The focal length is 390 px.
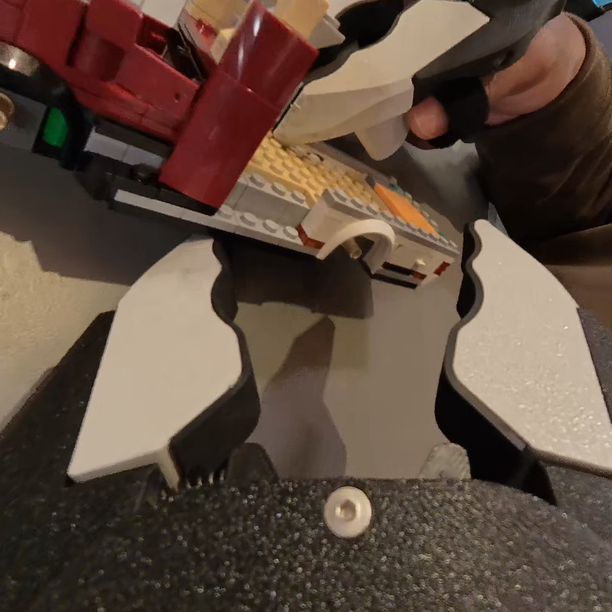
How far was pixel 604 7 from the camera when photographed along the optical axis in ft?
2.695

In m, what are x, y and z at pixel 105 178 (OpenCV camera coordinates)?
(-0.046, -0.031, 0.093)

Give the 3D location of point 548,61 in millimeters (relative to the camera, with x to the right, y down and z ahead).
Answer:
(123, -124, 164)

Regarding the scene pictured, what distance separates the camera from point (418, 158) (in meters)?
0.280

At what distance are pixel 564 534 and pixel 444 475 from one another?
1.6 centimetres

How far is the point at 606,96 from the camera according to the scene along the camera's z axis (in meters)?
0.211

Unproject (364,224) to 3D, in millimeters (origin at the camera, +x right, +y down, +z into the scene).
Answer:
(21, -28, 124)

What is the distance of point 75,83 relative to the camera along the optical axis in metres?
0.082

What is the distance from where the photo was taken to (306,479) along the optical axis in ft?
0.531

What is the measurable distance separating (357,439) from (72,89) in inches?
6.38

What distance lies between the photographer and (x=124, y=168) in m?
0.096

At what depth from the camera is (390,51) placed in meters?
0.129

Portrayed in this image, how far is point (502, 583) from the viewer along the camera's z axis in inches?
1.83

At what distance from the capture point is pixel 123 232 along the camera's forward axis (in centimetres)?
13.2
